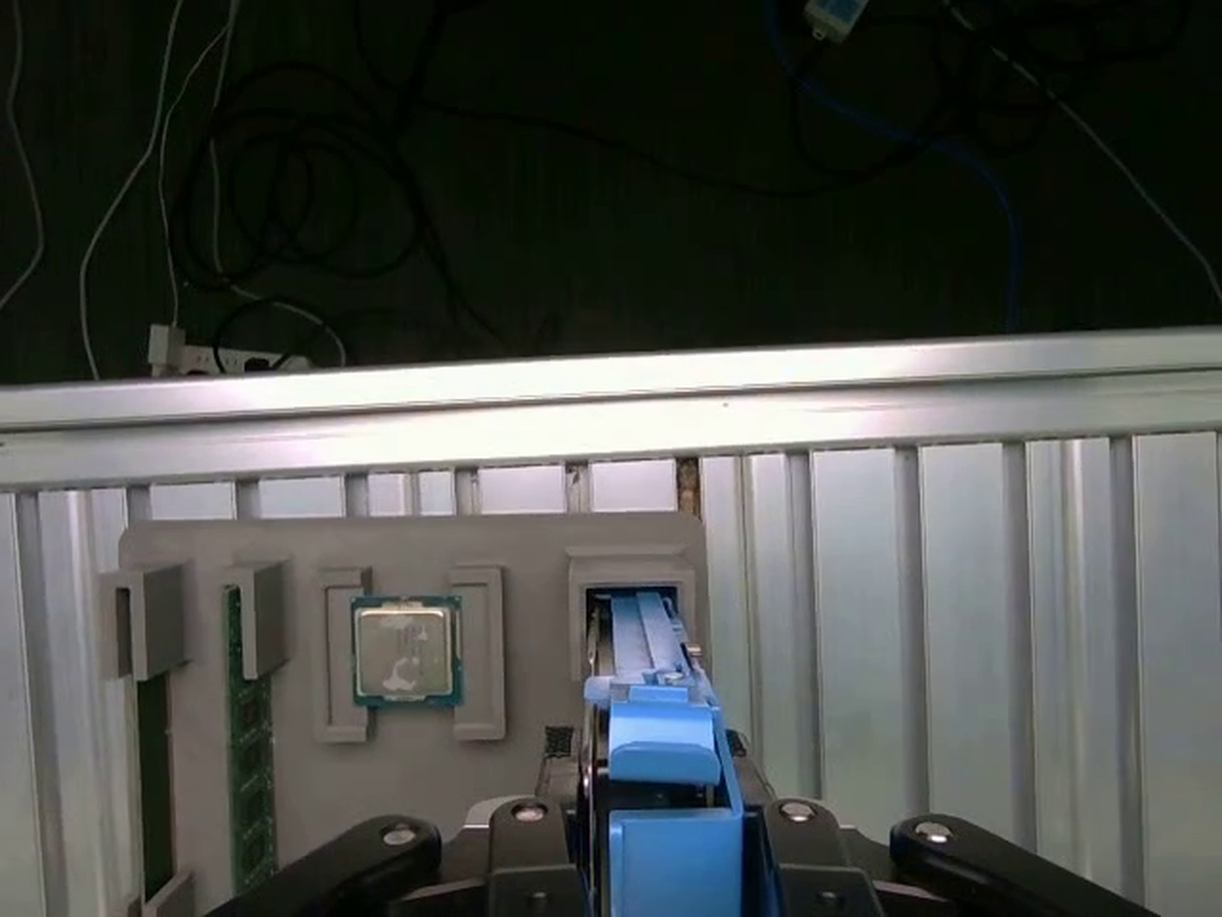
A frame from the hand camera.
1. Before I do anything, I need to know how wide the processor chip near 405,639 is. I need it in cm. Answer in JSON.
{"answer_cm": 3.5}
